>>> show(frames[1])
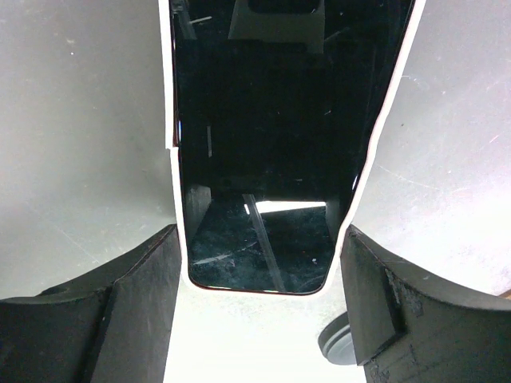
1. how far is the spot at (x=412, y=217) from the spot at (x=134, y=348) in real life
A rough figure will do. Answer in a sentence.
The 3D distance between the spot at (x=134, y=348) and the spot at (x=412, y=217) comes to 18 cm.
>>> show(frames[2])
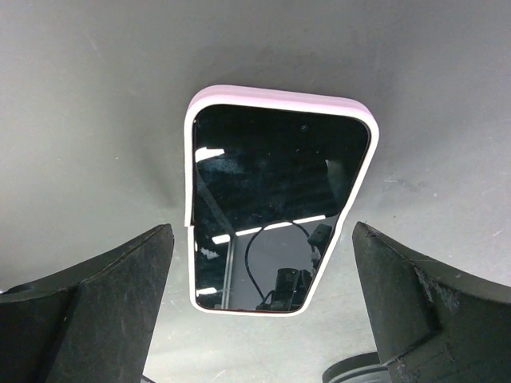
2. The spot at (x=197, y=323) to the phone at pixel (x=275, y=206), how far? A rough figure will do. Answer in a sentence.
The 3D distance between the spot at (x=197, y=323) and the phone at pixel (x=275, y=206) comes to 14 cm.
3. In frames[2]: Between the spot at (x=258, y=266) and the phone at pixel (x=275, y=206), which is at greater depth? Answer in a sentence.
Of the pair the spot at (x=258, y=266) and the phone at pixel (x=275, y=206), the one farther out is the spot at (x=258, y=266).
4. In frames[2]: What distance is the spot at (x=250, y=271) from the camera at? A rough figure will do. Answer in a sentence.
The distance between the lens and the spot at (x=250, y=271) is 18 cm.
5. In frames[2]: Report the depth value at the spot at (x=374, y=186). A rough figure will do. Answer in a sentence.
The spot at (x=374, y=186) is at a depth of 15 cm.
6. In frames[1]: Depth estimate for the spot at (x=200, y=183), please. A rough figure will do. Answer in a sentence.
The z-distance from the camera to the spot at (x=200, y=183) is 13 cm.
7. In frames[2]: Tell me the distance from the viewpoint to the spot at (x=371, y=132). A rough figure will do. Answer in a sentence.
The spot at (x=371, y=132) has a depth from the camera of 12 cm.
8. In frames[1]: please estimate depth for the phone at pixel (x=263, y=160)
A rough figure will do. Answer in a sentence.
The phone at pixel (x=263, y=160) lies at roughly 12 cm from the camera.
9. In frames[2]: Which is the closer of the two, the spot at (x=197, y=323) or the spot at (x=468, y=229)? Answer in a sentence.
In the depth comparison of the spot at (x=197, y=323) and the spot at (x=468, y=229), the closer one is the spot at (x=468, y=229).
